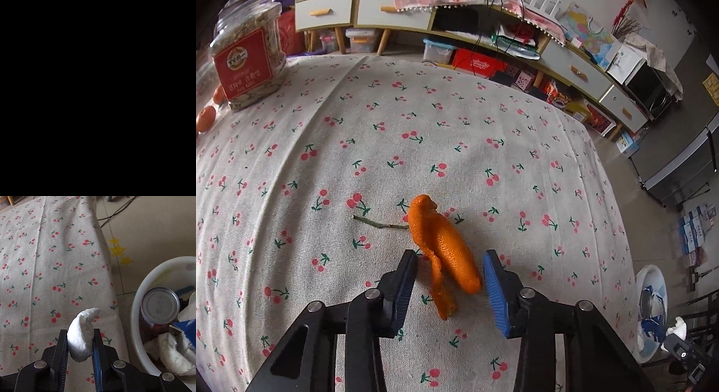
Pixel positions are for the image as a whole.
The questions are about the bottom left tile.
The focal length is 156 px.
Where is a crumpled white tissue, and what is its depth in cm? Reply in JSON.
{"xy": [82, 337], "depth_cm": 10.0}
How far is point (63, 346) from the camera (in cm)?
9.2
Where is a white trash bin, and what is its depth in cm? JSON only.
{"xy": [150, 275], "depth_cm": 19.9}
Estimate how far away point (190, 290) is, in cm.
23.1
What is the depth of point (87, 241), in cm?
24.2
